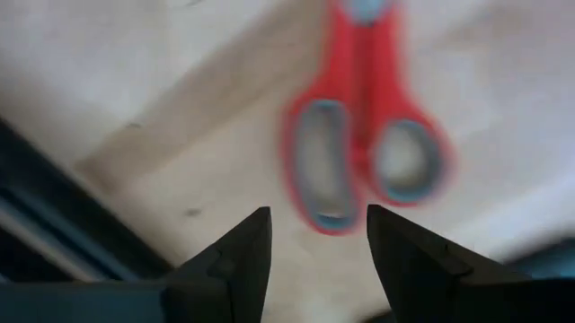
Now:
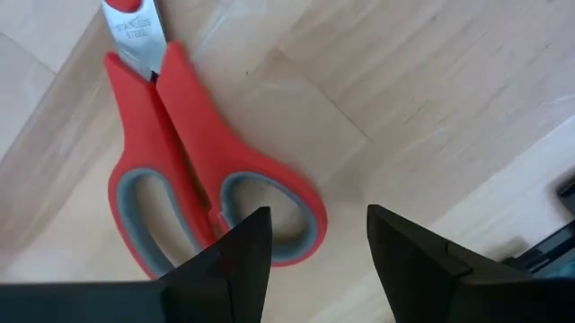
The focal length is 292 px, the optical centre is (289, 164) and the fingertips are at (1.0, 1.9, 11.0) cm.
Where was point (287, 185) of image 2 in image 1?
[434, 137]
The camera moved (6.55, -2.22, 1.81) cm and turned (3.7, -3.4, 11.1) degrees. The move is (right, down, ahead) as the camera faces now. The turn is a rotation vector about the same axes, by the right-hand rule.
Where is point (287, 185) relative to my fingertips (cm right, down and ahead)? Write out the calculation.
Same point in image 1: (434, 137)
Lens distortion: small
Without the rotation = (434, 137) rotated by (-3.7, 3.4, -11.1) degrees = (449, 126)
Disparity in x = 449 - 287 = 162 px
Pixels from centre = 449 - 289 = 160 px
Depth = (focal length · move right - pixels from centre · move ahead) / disparity = (292 · 6.55 - 160 · 1.81) / 162 = (1912.6 - 289.6) / 162 = 1623 / 162 = 10.0 cm
Right of the camera = (x - centre x) · depth / focal length = (287 - 289) · 10.0 / 292 = -0.1 cm
Down from the camera = (y - centre y) · depth / focal length = (185 - 164) · 10.0 / 292 = 0.7 cm
Offset = (right, down, depth) - fingertips = (-0.1, 0.7, 10.0) - (1.0, 1.9, 11.0) = (-1.1, -1.2, -1.0) cm
Would closing now pinch that exact spot? maybe
